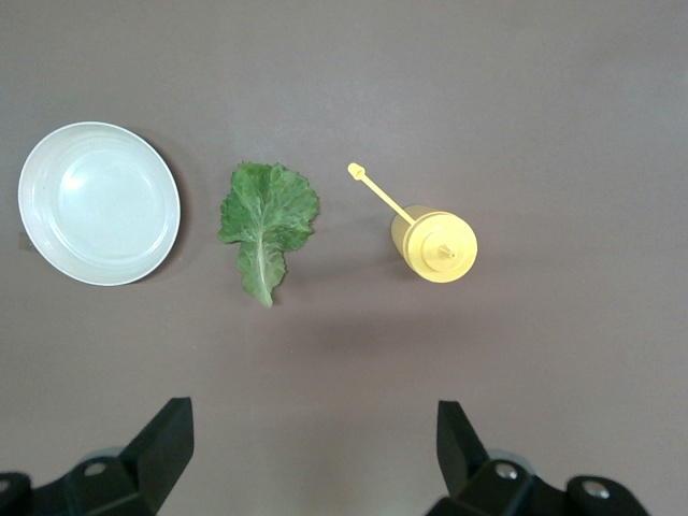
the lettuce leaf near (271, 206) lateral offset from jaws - Left by 7.7cm
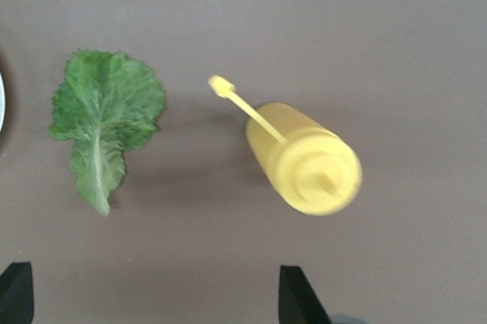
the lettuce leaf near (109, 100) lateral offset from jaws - Left by 6.9cm
